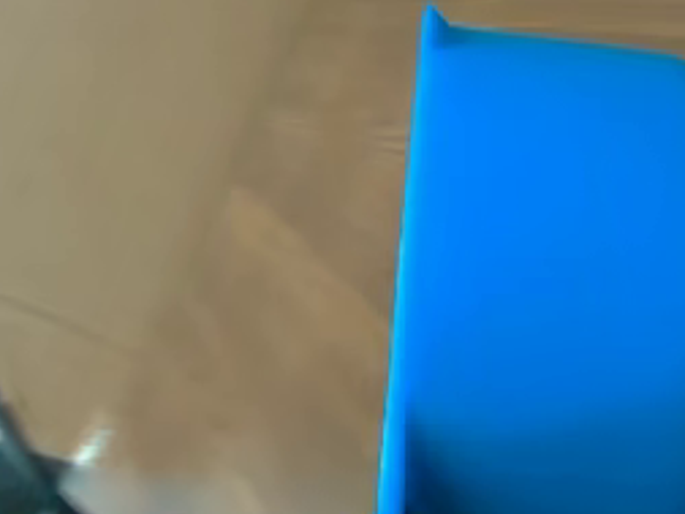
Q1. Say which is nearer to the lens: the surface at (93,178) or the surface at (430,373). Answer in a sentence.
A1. Between the surface at (93,178) and the surface at (430,373), the one that comes first in depth is the surface at (430,373).

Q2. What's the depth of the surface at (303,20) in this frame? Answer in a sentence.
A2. Along the camera's viewing axis, the surface at (303,20) is 970 millimetres out.

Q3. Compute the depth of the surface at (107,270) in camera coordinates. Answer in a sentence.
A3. From the lens, the surface at (107,270) is about 994 millimetres away.

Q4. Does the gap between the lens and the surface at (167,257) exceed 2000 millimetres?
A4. No.

